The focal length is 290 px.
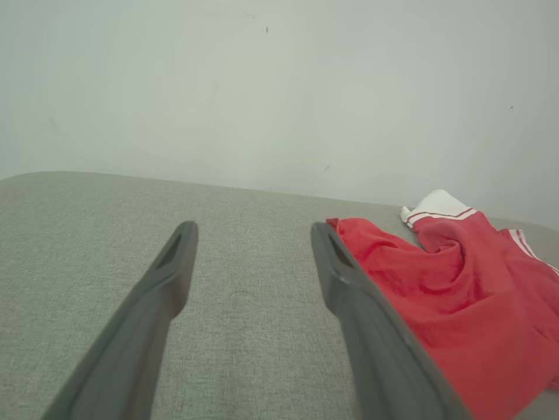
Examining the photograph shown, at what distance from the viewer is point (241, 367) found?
0.191m

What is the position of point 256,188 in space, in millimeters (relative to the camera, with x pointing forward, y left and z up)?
(668, 55, 51)

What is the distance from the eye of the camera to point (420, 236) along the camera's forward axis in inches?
15.45

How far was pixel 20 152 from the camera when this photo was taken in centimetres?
52.5

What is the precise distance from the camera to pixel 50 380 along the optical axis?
15.3cm

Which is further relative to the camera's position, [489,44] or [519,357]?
[489,44]

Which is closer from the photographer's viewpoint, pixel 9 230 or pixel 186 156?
pixel 9 230

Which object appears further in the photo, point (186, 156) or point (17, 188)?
point (186, 156)

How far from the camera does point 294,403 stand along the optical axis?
18.1 cm

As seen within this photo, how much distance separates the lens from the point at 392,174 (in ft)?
2.334

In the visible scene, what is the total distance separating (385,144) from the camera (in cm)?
67.4

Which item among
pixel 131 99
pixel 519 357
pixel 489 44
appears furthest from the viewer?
pixel 489 44

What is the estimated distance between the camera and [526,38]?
622 mm

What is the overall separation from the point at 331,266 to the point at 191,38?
1.865ft

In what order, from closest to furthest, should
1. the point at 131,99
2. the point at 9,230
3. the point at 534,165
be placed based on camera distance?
1. the point at 9,230
2. the point at 131,99
3. the point at 534,165

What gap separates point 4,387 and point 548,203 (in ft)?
3.798

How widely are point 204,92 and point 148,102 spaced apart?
0.115m

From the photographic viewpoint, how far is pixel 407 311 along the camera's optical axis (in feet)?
0.821

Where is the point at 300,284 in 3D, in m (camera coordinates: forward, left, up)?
(0.271, -0.020, -0.071)

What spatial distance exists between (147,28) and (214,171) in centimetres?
29.4

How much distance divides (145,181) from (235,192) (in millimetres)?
143

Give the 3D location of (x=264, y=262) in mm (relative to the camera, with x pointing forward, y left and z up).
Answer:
(286, 16, -54)

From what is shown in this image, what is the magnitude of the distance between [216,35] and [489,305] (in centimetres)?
56.5
